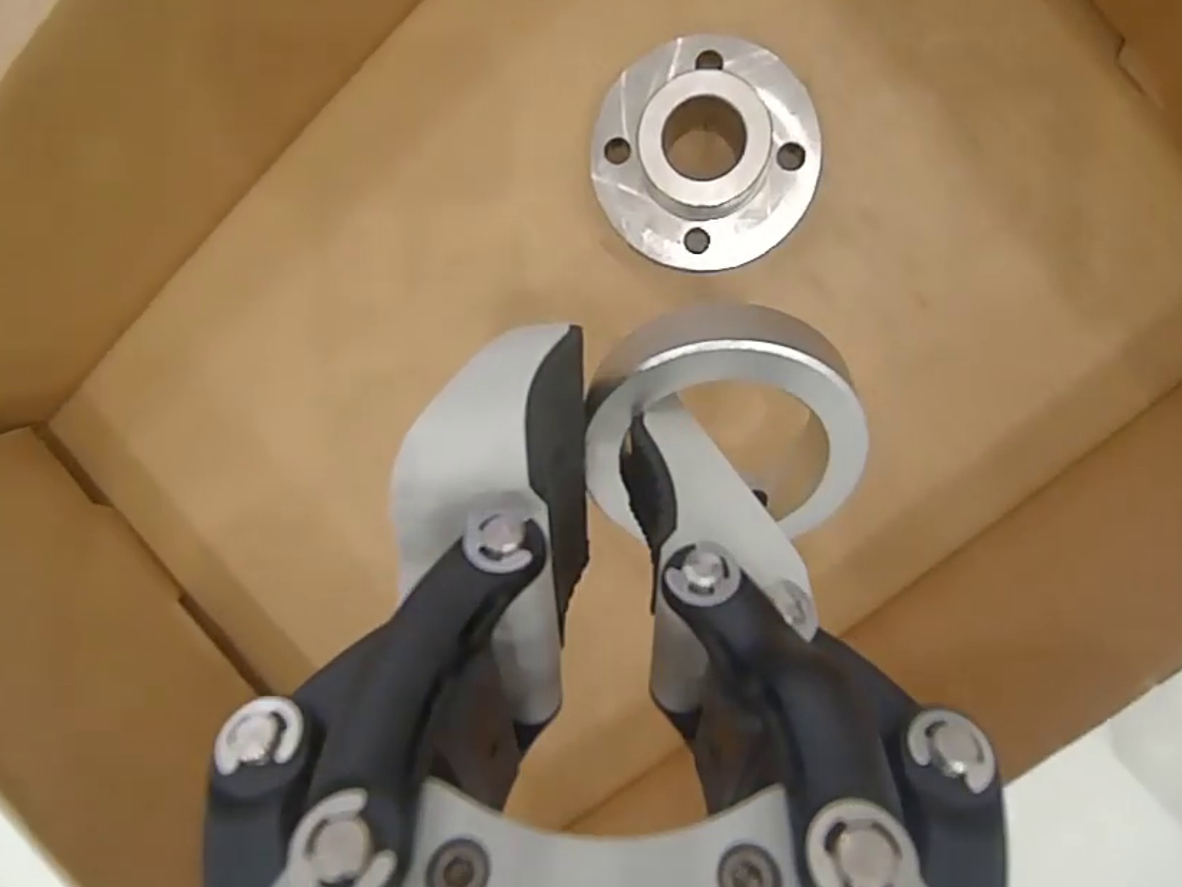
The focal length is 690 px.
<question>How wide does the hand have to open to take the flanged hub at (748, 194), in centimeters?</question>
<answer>5.6 cm</answer>
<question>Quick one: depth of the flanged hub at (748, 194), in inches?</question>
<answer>6.3 in</answer>
